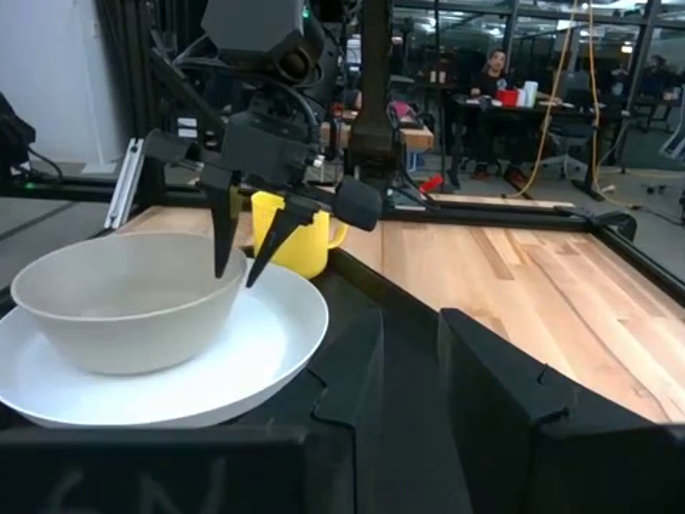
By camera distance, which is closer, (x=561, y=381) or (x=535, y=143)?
(x=561, y=381)

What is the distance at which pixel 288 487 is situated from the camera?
0.036 metres

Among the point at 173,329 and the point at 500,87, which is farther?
the point at 500,87

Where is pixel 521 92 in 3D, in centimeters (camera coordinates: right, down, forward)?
(137.3, -126.2, 344.8)

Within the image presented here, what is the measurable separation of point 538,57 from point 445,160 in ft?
3.891

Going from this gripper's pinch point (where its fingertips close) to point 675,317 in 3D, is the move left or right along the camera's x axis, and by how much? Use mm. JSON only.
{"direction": "right", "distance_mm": 351}

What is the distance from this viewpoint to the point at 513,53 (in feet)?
12.964

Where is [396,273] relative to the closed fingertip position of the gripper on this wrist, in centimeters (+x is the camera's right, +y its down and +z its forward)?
(4.7, 0.1, 45.7)

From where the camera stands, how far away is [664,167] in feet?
14.829

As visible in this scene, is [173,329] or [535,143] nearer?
[173,329]

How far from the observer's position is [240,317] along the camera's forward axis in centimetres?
44.1

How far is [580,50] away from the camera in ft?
12.662

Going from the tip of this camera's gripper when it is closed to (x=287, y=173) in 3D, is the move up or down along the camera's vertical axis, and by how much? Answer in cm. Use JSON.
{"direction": "up", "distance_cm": 8.1}

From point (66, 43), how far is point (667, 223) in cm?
499.4

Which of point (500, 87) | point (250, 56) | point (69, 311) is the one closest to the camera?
point (250, 56)

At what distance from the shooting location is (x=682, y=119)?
3967mm

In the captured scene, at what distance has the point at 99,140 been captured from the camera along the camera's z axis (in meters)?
3.988

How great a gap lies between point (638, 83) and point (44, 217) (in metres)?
4.900

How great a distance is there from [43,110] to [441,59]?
10.905ft

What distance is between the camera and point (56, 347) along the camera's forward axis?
1.138 feet

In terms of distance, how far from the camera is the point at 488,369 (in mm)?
72

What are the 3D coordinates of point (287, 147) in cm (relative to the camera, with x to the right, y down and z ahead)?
(-4.0, -8.0, 34.4)

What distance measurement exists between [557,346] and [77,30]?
432.0 cm

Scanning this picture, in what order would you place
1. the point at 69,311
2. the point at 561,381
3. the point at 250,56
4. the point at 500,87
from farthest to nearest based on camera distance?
the point at 500,87 → the point at 69,311 → the point at 250,56 → the point at 561,381

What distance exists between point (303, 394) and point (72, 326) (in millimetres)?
304

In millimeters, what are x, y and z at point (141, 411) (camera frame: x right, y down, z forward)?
(-135, 105, 323)

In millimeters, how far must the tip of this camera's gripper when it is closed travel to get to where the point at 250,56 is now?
265
